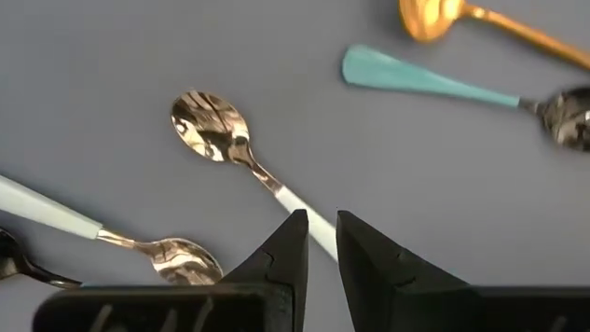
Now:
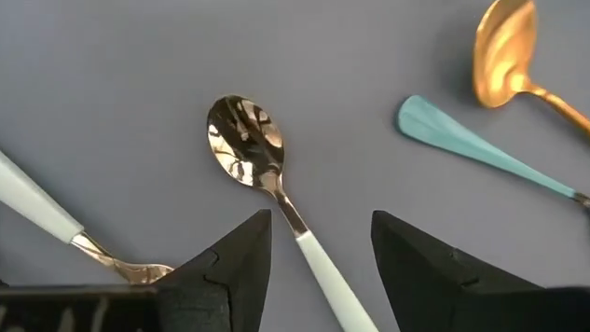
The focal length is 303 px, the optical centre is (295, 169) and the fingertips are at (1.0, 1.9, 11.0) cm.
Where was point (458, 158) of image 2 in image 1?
[407, 93]
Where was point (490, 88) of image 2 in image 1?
[425, 23]
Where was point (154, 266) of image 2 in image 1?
[166, 240]
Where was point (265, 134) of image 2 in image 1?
[224, 119]
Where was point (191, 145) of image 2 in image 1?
[162, 136]
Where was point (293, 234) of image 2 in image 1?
[271, 192]
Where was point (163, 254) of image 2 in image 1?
[170, 228]
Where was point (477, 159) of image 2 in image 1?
[425, 91]
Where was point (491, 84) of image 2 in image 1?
[426, 18]
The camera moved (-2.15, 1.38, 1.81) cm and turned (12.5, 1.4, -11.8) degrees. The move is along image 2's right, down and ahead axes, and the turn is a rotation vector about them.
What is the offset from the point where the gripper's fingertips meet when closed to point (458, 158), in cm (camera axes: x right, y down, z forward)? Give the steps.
Same point in image 1: (407, 93)
Lens distortion: small
Corrected for the turn = (407, 93) rotated by (-12.5, -1.4, 11.8) degrees = (402, 183)
Shift in x = 402 − 458 = -56 px
Pixels from centre = 402 − 295 = 107 px
Depth = (focal length × move right − pixels from centre × move ahead) / shift = (303 × (-2.15) − 107 × 1.81) / (-56) = (-651.45 − 193.67) / (-56) = -845.12 / (-56) = 15.1 cm
Right of the camera = (x − centre x) × depth / focal length = (458 − 295) × 15.1 / 303 = 8.1 cm
Down from the camera = (y − centre y) × depth / focal length = (158 − 169) × 15.1 / 303 = -0.5 cm
Offset = (right, down, depth) − fingertips = (8.1, -0.5, 15.1) − (1.0, 1.9, 11.0) = (7.1, -2.4, 4.1) cm
Is that point where the fingertips would close? no
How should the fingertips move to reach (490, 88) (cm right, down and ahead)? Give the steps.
Same point in image 1: (425, 23)
Lens distortion: small
Corrected for the turn = (425, 23) rotated by (-12.5, -1.4, 11.8) degrees = (427, 124)
Shift in x = 427 − 490 = -63 px
Pixels from centre = 427 − 295 = 132 px
Depth = (focal length × move right − pixels from centre × move ahead) / shift = (303 × (-2.15) − 132 × 1.81) / (-63) = (-651.45 − 238.92) / (-63) = -890.37 / (-63) = 14.1 cm
Right of the camera = (x − centre x) × depth / focal length = (490 − 295) × 14.1 / 303 = 9.1 cm
Down from the camera = (y − centre y) × depth / focal length = (88 − 169) × 14.1 / 303 = -3.8 cm
Offset = (right, down, depth) − fingertips = (9.1, -3.8, 14.1) − (1.0, 1.9, 11.0) = (8.1, -5.7, 3.1) cm
Is that point where the fingertips would close? no
